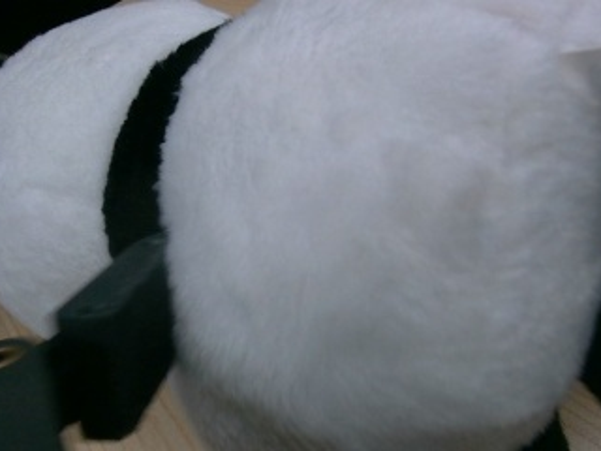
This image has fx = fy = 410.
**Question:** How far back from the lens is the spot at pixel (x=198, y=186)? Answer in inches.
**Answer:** 3.5

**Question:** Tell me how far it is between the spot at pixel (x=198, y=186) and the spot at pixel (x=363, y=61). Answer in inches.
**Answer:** 1.7

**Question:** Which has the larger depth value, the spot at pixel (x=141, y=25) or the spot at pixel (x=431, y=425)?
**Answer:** spot at pixel (x=141, y=25)

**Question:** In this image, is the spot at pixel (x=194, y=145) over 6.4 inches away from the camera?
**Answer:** no

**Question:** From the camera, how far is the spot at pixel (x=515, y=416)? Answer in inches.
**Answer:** 2.4

